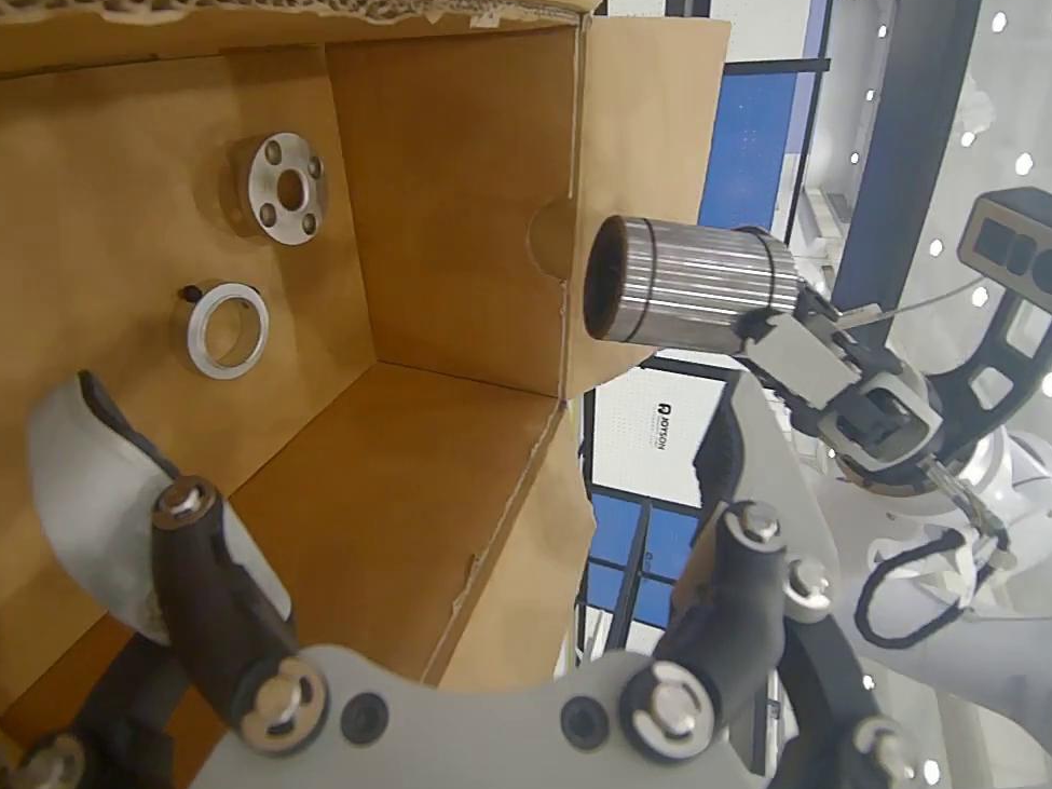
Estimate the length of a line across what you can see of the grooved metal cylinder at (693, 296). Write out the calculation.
True size ≈ 4.9 cm
Opposite edges: (688, 350), (700, 227)
Apparent size = √((700 − 688)² + (350 − 227)²) = 124 px
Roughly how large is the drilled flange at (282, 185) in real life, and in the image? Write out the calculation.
True size ≈ 5.4 cm
Opposite edges: (282, 133), (282, 244)
Apparent size = 244 − 133 = 111 px
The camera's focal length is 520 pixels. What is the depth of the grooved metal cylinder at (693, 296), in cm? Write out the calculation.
Distance from the camera = focal length × true size ÷ apparent size = 520 × 4.9 ÷ 124 = 20.5 cm
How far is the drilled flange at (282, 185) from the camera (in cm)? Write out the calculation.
Distance from the camera = focal length × true size ÷ apparent size = 520 × 5.4 ÷ 111 = 25.3 cm
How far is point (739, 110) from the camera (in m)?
2.558
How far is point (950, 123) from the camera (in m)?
0.617
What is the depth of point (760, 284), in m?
0.197
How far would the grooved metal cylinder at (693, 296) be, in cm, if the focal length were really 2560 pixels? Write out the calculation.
Distance from the camera = focal length × true size ÷ apparent size = 2560 × 4.9 ÷ 124 = 101.2 cm
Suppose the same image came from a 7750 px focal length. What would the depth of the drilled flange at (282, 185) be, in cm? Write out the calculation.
Distance from the camera = focal length × true size ÷ apparent size = 7750 × 5.4 ÷ 111 = 377.0 cm
